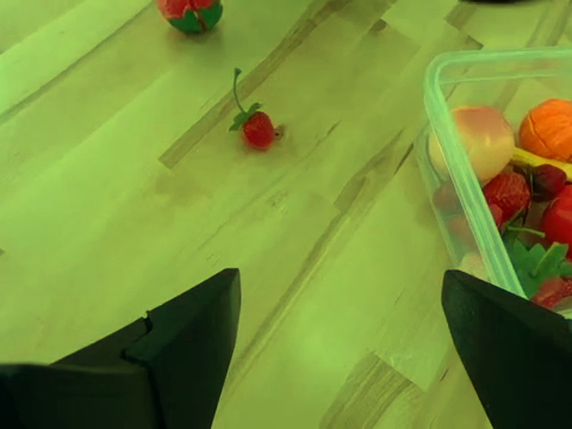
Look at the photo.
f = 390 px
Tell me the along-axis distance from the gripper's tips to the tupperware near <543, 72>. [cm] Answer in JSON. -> {"answer_cm": 18.7}
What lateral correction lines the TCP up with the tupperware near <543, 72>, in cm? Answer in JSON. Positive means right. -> {"right_cm": 15.2}
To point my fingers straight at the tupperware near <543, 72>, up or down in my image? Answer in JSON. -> {"answer": "up"}
